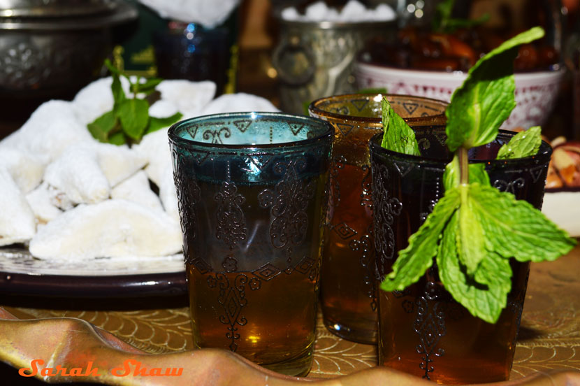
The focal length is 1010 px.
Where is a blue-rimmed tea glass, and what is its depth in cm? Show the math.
Position in the image: (253, 230)
Edge pixels: (244, 112), (261, 364)
Size in the image = sqrt((261 - 244)**2 + (364 - 112)**2) = 253 px
Physical size ~ 9.2 cm
Depth = focal length * physical size / size in the image = 1010 * 9.2 / 253 = 36.7 cm
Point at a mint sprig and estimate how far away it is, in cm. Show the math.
Position in the image: (473, 201)
Edge pixels: (469, 310), (490, 52)
Size in the image = sqrt((490 - 469)**2 + (310 - 52)**2) = 259 px
Physical size ~ 8.1 cm
Depth = focal length * physical size / size in the image = 1010 * 8.1 / 259 = 31.6 cm
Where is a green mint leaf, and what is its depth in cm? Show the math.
Position in the image: (486, 96)
Edge pixels: (453, 150), (534, 27)
Size in the image = sqrt((534 - 453)**2 + (150 - 27)**2) = 147 px
Physical size ~ 4.7 cm
Depth = focal length * physical size / size in the image = 1010 * 4.7 / 147 = 32.3 cm
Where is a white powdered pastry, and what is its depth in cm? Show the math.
Position in the image: (107, 233)
Edge pixels: (31, 240), (180, 229)
Size in the image = sqrt((180 - 31)**2 + (240 - 229)**2) = 149 px
Physical size ~ 6.7 cm
Depth = focal length * physical size / size in the image = 1010 * 6.7 / 149 = 45.4 cm
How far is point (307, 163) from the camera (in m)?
0.36
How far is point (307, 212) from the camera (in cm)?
36.9
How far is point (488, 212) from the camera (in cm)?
31.9
